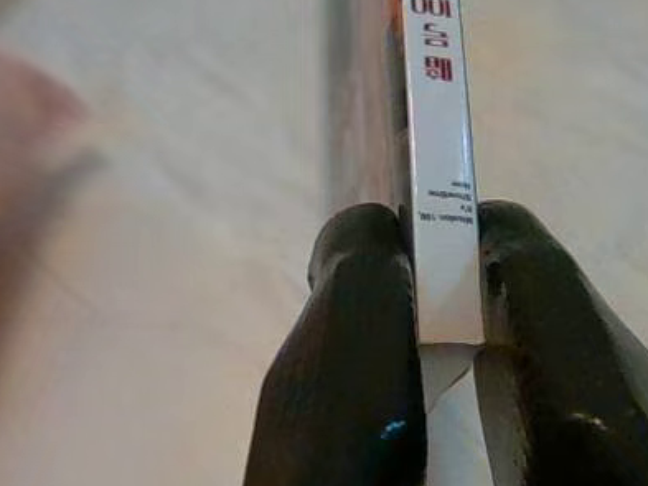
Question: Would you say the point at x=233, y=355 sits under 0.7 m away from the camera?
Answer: Yes.

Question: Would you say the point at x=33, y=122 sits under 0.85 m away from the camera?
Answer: Yes.

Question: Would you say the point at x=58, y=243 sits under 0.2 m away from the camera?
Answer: No.

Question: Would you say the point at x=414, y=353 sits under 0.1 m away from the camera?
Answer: Yes.

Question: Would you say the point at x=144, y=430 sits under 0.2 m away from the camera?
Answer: No.

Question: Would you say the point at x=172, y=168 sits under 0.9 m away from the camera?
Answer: Yes.

